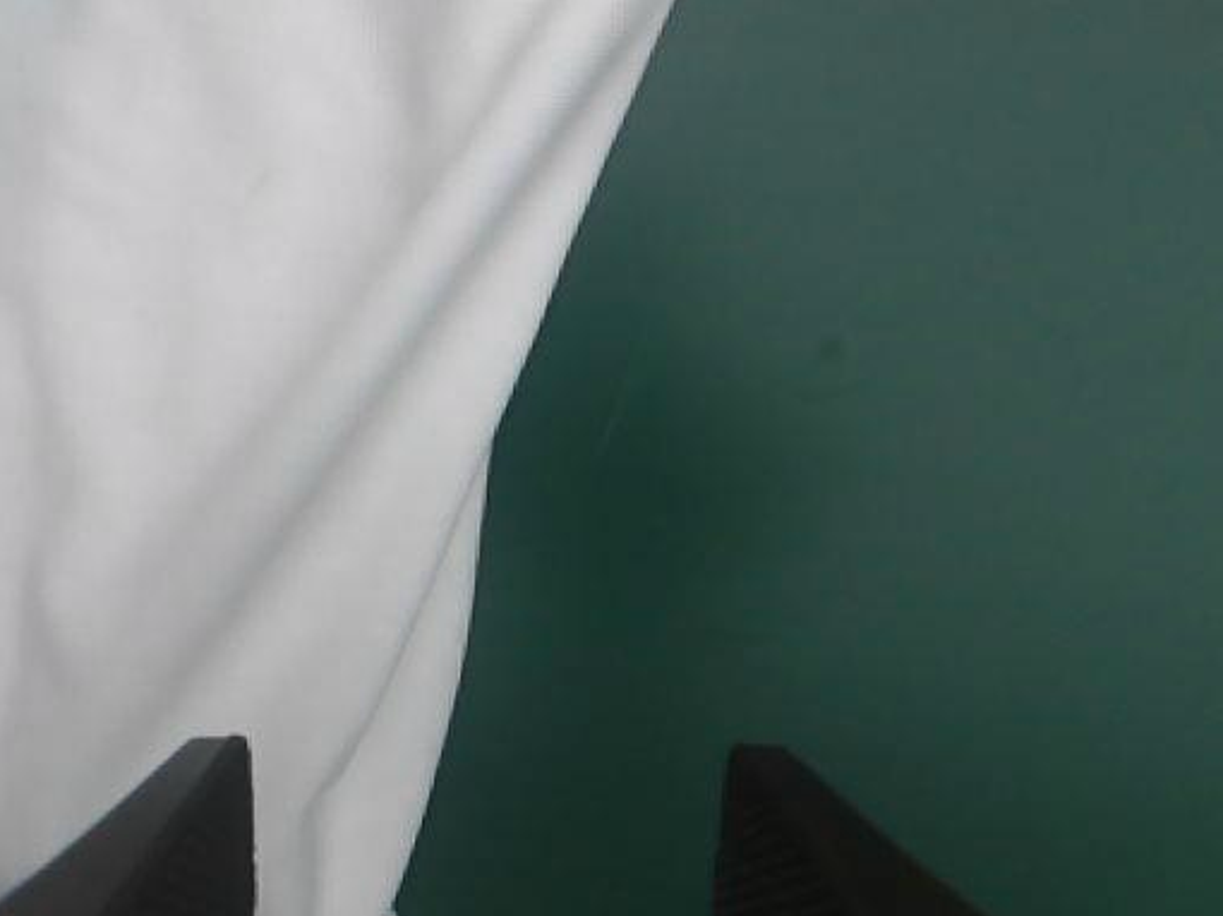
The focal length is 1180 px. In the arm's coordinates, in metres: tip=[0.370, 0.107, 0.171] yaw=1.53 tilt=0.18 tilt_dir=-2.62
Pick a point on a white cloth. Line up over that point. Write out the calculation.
White cloth: pixel (125, 308)
Going straight down, the gripper lands at: (528, 589)
Error right in the image ≈ -0.069 m
Error up in the image ≈ 0.047 m
Image right, in the arm's axes = (cos(yaw), sin(yaw)) = (cos(1.53), sin(1.53)) = (0.041, 0.999)
Image up, in the arm's axes = (-sin(yaw), cos(yaw)) = (-0.999, 0.041)
Move = error right × image right + error up × image up = -0.069 × (0.041, 0.999) + 0.047 × (-0.999, 0.041) = (-0.050, -0.067) m
New position = tip + move = (0.370, 0.107) + (-0.050, -0.067) = (0.320, 0.040) m
Length of the move = √((-0.050)² + (-0.067)²) = 0.084 m
Lined up before the move (within 0.02 m)? 0.084 ≥ 0.02, so no
